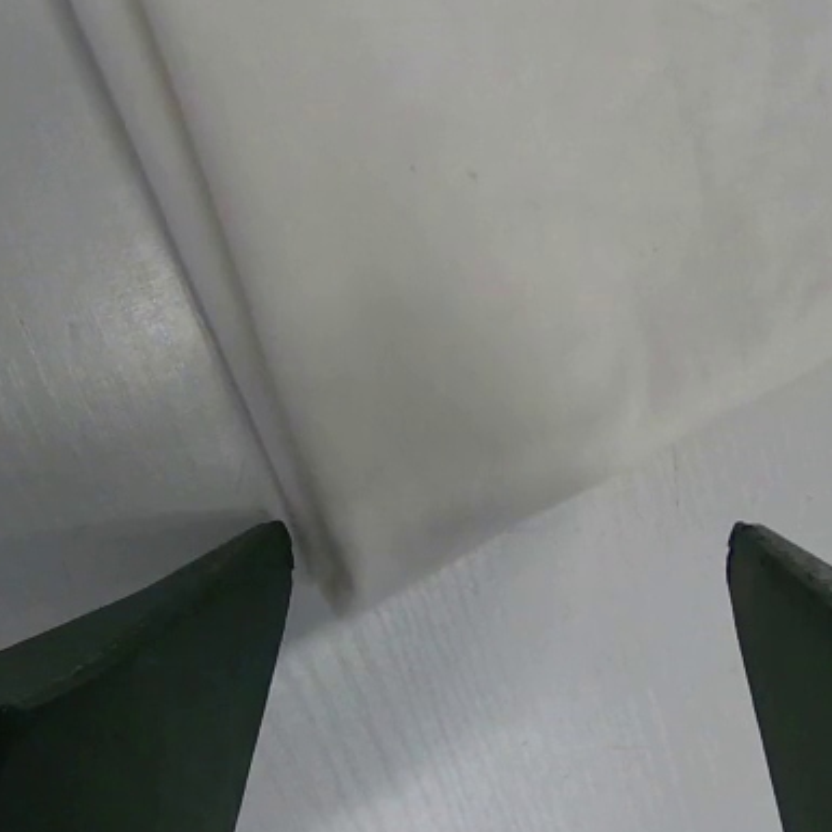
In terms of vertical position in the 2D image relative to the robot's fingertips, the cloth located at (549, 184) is further up.
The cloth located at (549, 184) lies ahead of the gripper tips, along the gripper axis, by 51 millimetres.
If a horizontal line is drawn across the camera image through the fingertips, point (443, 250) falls above it.
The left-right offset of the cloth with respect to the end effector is 8 millimetres to the right.
